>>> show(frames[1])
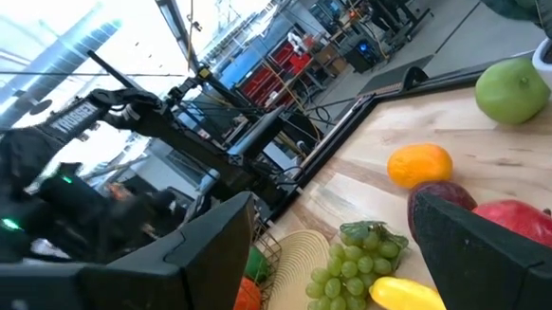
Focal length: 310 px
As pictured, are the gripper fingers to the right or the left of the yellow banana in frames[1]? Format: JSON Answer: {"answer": "left"}
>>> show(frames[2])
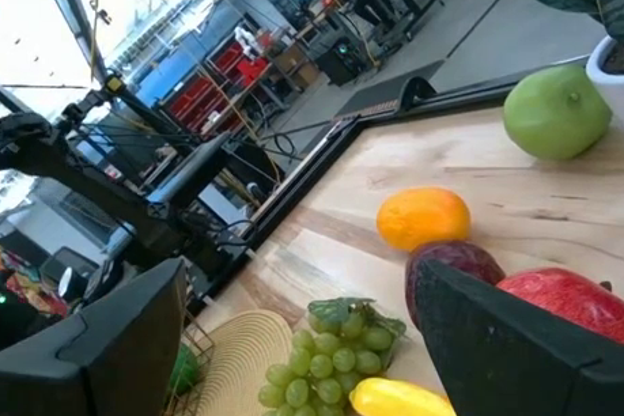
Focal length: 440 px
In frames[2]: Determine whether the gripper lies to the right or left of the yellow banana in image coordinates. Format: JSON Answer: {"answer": "left"}
